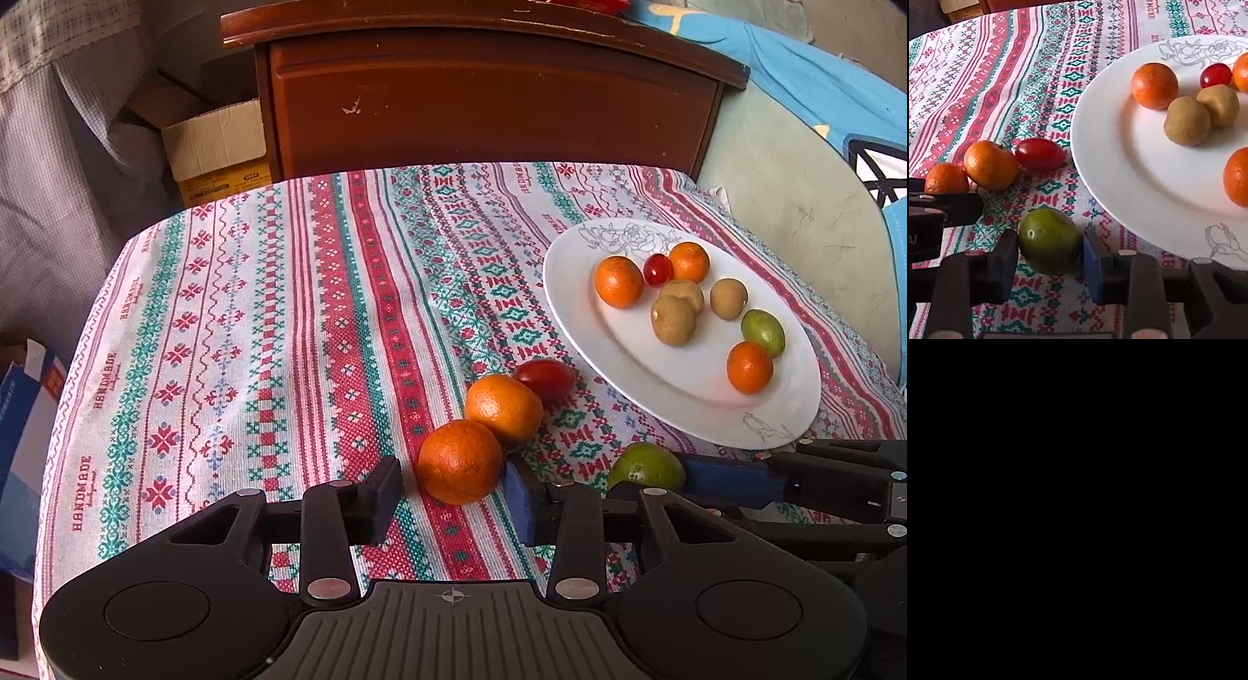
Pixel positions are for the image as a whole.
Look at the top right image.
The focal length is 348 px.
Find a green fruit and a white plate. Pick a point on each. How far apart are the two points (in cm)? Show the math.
Green fruit: pixel (1048, 246), depth: about 13.6 cm
White plate: pixel (1108, 178), depth: about 18.1 cm
Offset across the image: about 4.0 cm
Depth offset = 18.1 - 13.6 = 4.5 cm
Distance = sqrt(offset across the image^2 + depth offset^2) = sqrt(4.0^2 + 4.5^2) = 6.0 cm
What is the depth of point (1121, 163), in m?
0.190
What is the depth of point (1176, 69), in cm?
24.4
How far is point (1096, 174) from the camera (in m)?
0.184
